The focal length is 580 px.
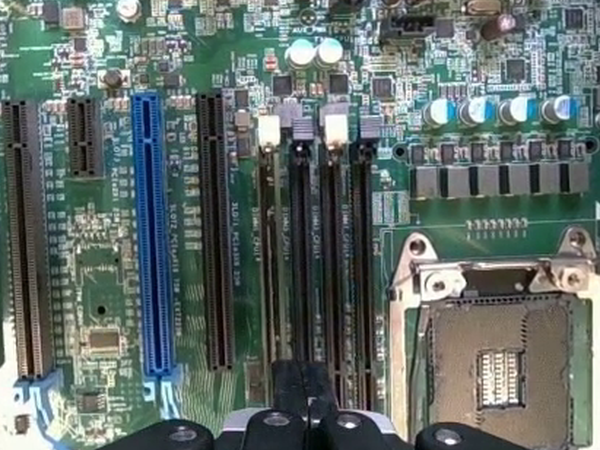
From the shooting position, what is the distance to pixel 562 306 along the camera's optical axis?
0.207 meters

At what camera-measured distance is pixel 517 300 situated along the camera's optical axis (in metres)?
0.204

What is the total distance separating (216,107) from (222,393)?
97 millimetres

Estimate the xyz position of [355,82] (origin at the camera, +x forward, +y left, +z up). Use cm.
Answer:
(19.6, -1.9, 4.8)

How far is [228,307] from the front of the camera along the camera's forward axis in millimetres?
191

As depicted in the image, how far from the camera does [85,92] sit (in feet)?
0.611

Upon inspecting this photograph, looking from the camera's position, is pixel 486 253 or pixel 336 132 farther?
pixel 486 253

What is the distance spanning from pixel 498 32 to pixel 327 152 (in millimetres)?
68

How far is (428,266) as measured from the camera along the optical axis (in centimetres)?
19.8

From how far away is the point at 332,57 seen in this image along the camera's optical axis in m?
0.186

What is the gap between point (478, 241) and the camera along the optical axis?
0.668ft

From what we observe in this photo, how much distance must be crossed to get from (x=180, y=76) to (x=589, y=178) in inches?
5.60

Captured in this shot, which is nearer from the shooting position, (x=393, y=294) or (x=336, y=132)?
(x=336, y=132)

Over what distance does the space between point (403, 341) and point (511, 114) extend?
0.275 ft

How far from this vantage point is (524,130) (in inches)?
7.99

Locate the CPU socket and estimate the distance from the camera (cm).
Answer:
[500, 365], 20.6 cm

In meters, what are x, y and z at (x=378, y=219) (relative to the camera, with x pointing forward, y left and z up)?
(0.199, -0.027, 0.002)
